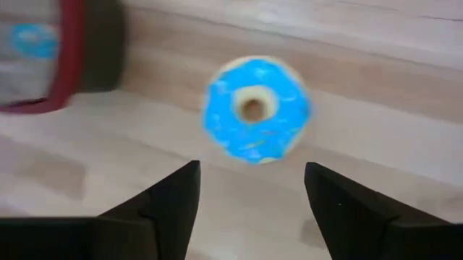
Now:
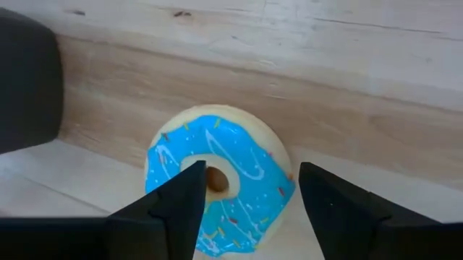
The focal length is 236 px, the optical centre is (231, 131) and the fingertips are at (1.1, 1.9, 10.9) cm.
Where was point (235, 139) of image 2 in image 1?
[278, 73]
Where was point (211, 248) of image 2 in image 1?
[253, 155]
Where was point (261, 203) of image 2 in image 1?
[292, 118]
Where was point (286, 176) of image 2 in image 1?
[309, 102]
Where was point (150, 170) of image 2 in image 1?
[211, 99]
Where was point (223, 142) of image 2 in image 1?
[268, 76]
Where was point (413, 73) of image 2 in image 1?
[392, 38]
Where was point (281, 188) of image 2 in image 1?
[305, 109]
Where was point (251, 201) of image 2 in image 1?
[285, 117]
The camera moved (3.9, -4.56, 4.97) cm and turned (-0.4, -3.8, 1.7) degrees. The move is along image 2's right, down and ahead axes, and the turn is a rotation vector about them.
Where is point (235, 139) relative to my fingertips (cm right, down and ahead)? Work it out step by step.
Match in image 1: (278, 73)
Lens distortion: small
Without the rotation = (278, 73) rotated by (0.4, 3.8, -1.7) degrees = (293, 69)
Shift in y = 69 - 139 = -70 px
Pixels from centre = 69 - 131 = -62 px
Depth = (focal length * move down - pixels from centre * move ahead) / shift = (236 * (-4.56) - (-62) * 4.97) / (-70) = (-1076.16 - (-308.14)) / (-70) = -768.02 / (-70) = 11.0 cm
Right of the camera = (x - centre x) * depth / focal length = (235 - 231) * 11.0 / 236 = 0.2 cm
Down from the camera = (y - centre y) * depth / focal length = (139 - 131) * 11.0 / 236 = 0.4 cm
Offset = (right, down, depth) - fingertips = (0.2, 0.4, 11.0) - (1.1, 1.9, 10.9) = (-0.9, -1.5, 0.1) cm
If I closed now, would that point be between the fingertips? maybe
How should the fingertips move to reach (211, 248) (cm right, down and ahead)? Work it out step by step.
Match in image 1: (253, 155)
Lens distortion: small
Without the rotation = (253, 155) rotated by (0.4, 3.8, -1.7) degrees = (270, 153)
Shift in y = 153 - 248 = -95 px
Pixels from centre = 153 - 131 = 22 px
Depth = (focal length * move down - pixels from centre * move ahead) / shift = (236 * (-4.56) - 22 * 4.97) / (-95) = (-1076.16 - 109.34) / (-95) = -1185.5 / (-95) = 12.5 cm
Right of the camera = (x - centre x) * depth / focal length = (211 - 231) * 12.5 / 236 = -1.1 cm
Down from the camera = (y - centre y) * depth / focal length = (248 - 131) * 12.5 / 236 = 6.2 cm
Offset = (right, down, depth) - fingertips = (-1.1, 6.2, 12.5) - (1.1, 1.9, 10.9) = (-2.2, 4.3, 1.6) cm
If I closed now, would that point be between the fingertips? no
